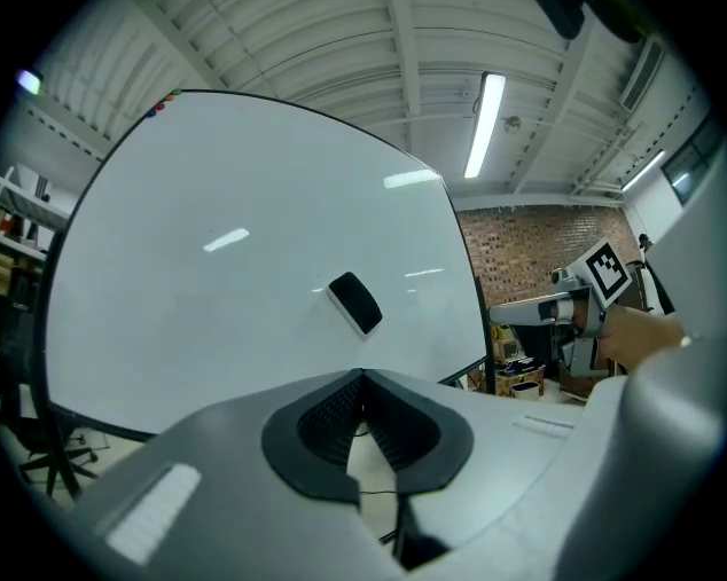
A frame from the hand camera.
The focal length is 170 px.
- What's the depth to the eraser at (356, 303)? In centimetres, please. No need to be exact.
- 30 centimetres.
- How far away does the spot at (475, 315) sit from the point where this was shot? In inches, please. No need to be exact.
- 23 inches.
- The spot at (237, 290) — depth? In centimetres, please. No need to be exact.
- 24 centimetres.
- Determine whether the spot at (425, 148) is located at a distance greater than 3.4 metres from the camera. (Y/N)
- N.
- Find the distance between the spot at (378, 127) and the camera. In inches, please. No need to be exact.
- 67 inches.
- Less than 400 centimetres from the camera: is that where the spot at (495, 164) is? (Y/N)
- Y.
